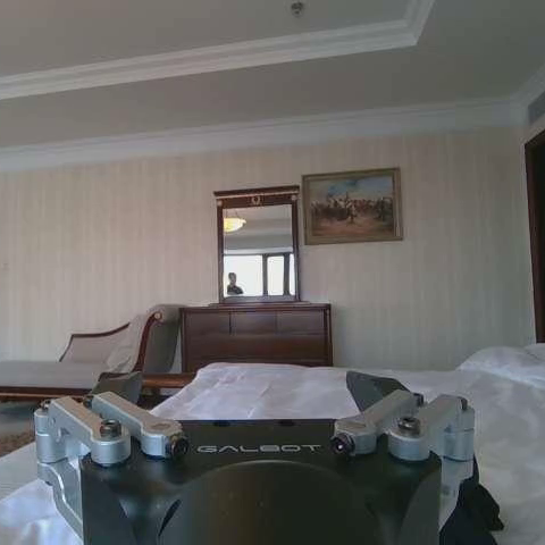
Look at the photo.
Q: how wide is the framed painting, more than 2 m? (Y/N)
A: N.
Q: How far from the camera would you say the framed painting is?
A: 3.68 m.
